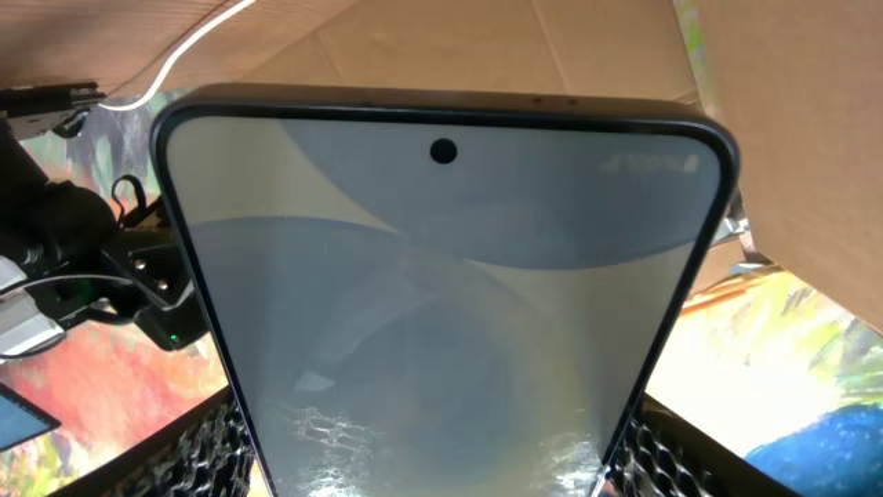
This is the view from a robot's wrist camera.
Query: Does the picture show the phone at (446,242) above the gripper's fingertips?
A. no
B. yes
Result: B
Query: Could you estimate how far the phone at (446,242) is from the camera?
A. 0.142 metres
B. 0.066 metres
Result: B
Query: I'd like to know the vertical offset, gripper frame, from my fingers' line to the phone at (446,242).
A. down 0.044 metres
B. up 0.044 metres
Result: B
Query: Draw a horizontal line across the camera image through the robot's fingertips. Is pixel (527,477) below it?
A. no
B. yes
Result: B
